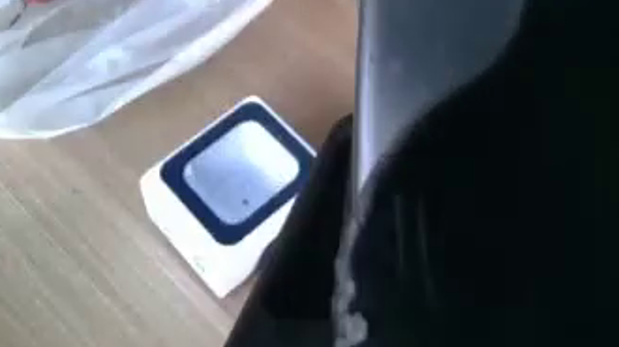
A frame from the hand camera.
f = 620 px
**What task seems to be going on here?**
It may be scanning an item at the white device, but the photo doesn't show enough to be sure.

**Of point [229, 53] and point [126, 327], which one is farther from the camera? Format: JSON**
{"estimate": "point [229, 53]"}

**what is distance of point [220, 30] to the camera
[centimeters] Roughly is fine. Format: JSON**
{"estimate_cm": 54}

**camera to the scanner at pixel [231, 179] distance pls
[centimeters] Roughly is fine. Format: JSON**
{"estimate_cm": 45}

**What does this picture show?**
A white, box-shaped device with a dark-framed window sits on a wood-grain surface near some clear plastic, while a large dark object blocks the right side of the view.

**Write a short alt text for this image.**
Blurry close-up of a white device with a dark-rimmed window on a wooden surface, partly hidden by a dark shape.

